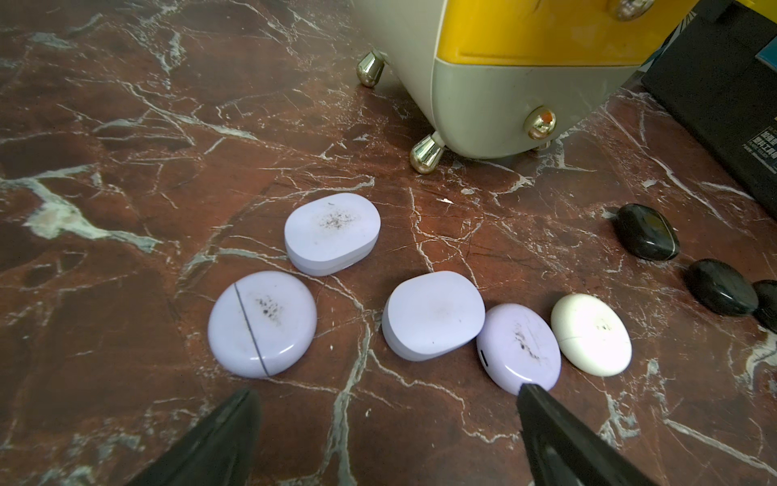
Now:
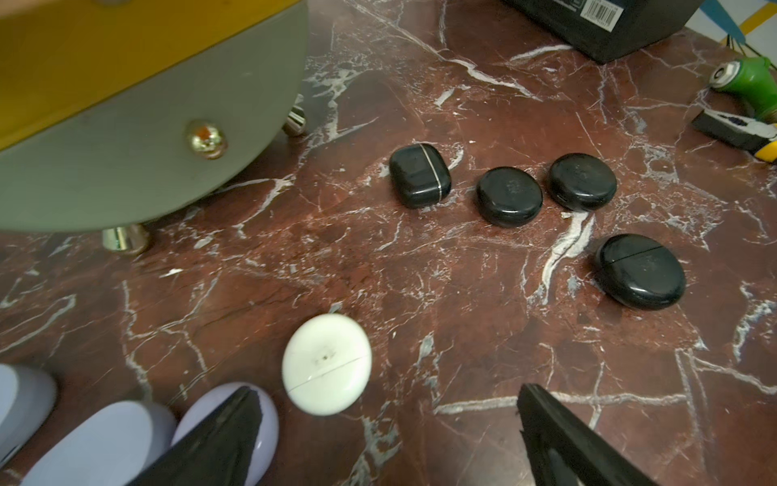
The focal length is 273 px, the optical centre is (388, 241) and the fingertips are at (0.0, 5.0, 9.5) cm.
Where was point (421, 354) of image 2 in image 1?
[649, 371]
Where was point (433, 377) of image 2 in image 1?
[660, 394]
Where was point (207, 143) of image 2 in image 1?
[542, 125]
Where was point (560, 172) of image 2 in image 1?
[769, 292]
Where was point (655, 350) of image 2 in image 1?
out of view
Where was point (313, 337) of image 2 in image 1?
[591, 307]
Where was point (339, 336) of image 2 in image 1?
[611, 318]
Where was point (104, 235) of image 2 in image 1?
[419, 146]
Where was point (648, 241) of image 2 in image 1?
out of view
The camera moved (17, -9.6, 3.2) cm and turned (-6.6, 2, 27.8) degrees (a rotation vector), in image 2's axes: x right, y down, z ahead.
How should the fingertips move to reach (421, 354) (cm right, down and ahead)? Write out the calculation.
In image 1: (649, 371)
Lens distortion: small
Corrected for the turn = (649, 371) rotated by (6.6, -2, -27.8) degrees = (648, 207)
Shift in x = 648 - 421 = 227 px
Pixels from centre = 648 - 388 = 260 px
Depth = (focal length * move right - pixels from centre * move ahead) / shift = (273 * 17 - 260 * 3.2) / 227 = (4641 - 832) / 227 = 3809 / 227 = 16.8 cm
Right of the camera: about 2.0 cm
Down from the camera: about 6.5 cm
From the fingertips = (right, down, depth) - fingertips = (2.0, 6.5, 16.8) - (0.0, 5.0, 9.5) = (2.0, 1.5, 7.3) cm
Between the fingers? no
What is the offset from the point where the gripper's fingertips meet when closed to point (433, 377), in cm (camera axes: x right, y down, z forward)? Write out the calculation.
In image 1: (660, 394)
Lens distortion: small
Corrected for the turn = (660, 394) rotated by (6.6, -2, -27.8) degrees = (665, 222)
Shift in x = 665 - 433 = 232 px
Pixels from centre = 665 - 388 = 277 px
Depth = (focal length * move right - pixels from centre * move ahead) / shift = (273 * 17 - 277 * 3.2) / 232 = (4641 - 886.4) / 232 = 3754.6 / 232 = 16.2 cm
Right of the camera: about 2.7 cm
Down from the camera: about 7.6 cm
From the fingertips = (right, down, depth) - fingertips = (2.7, 7.6, 16.2) - (0.0, 5.0, 9.5) = (2.7, 2.6, 6.7) cm
Between the fingers? no
